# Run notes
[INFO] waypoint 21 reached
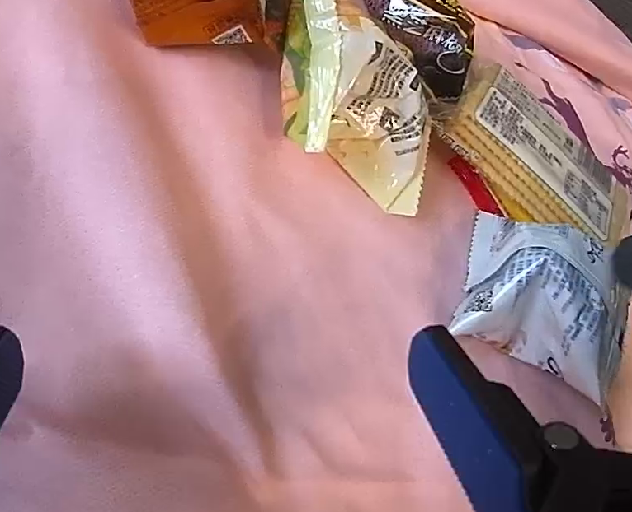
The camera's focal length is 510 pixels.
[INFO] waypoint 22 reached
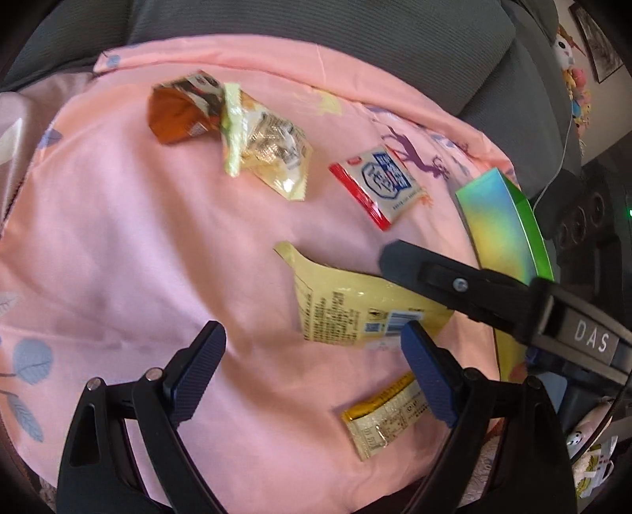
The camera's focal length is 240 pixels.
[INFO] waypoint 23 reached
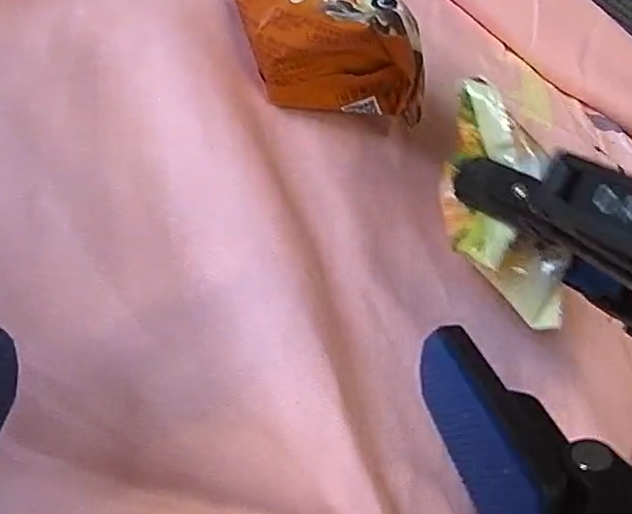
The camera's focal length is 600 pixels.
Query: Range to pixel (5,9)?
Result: about 17.2 cm
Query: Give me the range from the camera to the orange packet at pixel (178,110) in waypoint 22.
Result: about 12.0 cm
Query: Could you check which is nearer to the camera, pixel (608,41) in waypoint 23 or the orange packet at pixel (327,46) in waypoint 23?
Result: the orange packet at pixel (327,46) in waypoint 23
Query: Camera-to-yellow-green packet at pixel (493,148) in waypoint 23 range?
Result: about 19.9 cm
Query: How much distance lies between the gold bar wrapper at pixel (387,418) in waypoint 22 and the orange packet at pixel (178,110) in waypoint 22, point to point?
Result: about 24.5 cm
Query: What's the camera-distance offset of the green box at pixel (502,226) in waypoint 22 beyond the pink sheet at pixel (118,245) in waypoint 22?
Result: about 10.3 cm
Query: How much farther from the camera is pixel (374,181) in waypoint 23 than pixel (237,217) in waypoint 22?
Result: 8.3 cm
